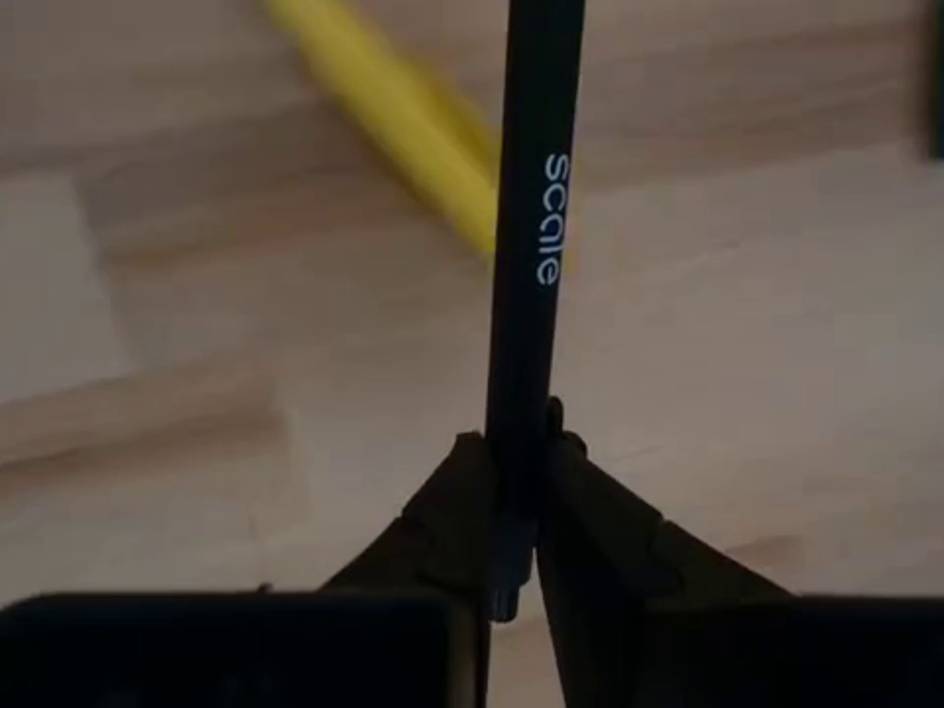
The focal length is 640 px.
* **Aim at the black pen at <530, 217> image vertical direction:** Up.
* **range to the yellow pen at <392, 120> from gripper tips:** 69 millimeters.
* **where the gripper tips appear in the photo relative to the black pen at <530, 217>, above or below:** Below.
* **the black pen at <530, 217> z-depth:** 83 millimeters.
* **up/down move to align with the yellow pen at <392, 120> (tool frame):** 57 millimeters up.
